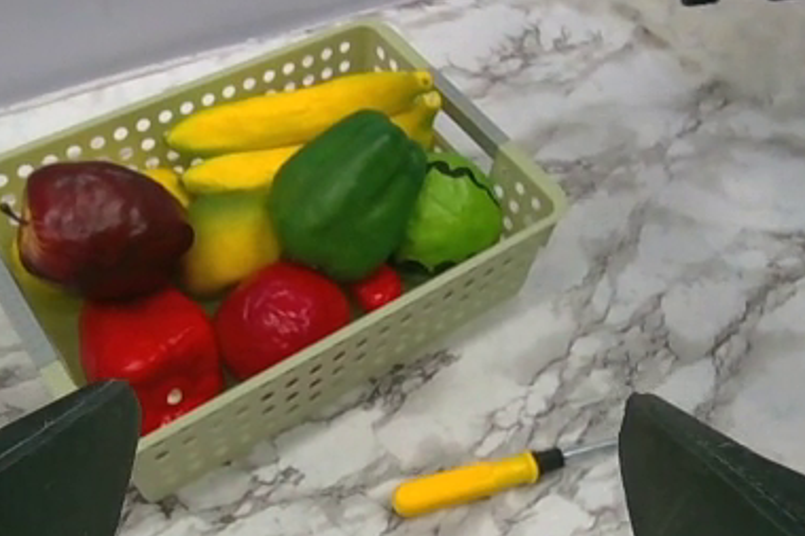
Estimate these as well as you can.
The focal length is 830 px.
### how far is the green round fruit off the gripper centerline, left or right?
3.4 cm right

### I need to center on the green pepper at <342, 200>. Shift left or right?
left

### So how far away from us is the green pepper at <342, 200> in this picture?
43.9 cm

